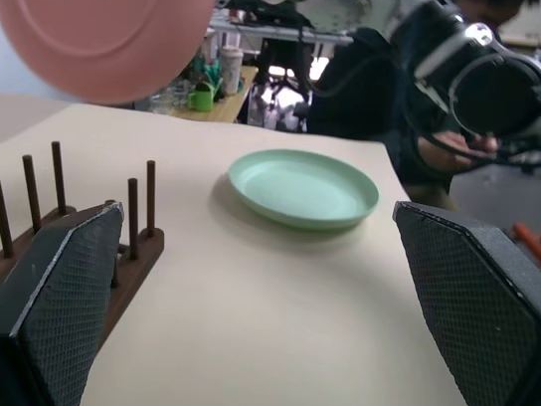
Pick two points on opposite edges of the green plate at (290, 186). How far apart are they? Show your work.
Real size ≈ 18.4 cm
Edge pixels: (229, 171), (374, 207)
Apparent size = √((374 − 229)² + (207 − 171)²) = 149 px
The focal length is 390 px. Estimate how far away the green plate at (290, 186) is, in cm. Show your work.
Distance = focal length × real size / apparent size = 390 × 18.4 / 149 = 48.2 cm
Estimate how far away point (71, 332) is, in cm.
7.0
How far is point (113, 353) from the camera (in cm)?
28.3
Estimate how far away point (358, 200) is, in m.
0.496
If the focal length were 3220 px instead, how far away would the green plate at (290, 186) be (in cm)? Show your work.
Distance = focal length × real size / apparent size = 3220 × 18.4 / 149 = 397.6 cm
